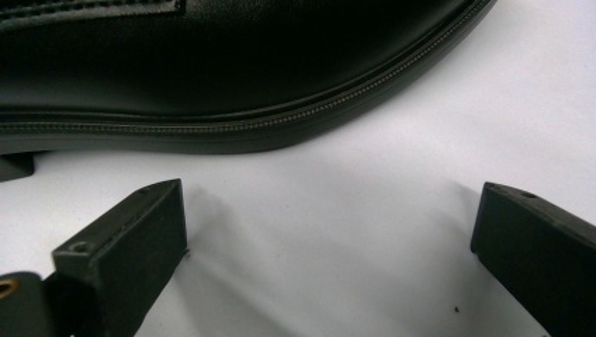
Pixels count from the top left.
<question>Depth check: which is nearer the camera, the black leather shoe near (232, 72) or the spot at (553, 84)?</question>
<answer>black leather shoe near (232, 72)</answer>
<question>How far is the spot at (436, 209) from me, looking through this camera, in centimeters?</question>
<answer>13.4</answer>
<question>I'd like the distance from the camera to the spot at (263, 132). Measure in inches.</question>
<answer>5.2</answer>
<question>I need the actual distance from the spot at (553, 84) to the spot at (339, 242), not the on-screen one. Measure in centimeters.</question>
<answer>14.0</answer>
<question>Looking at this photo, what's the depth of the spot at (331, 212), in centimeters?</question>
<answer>13.5</answer>
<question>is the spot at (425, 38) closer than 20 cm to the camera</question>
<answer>Yep.</answer>
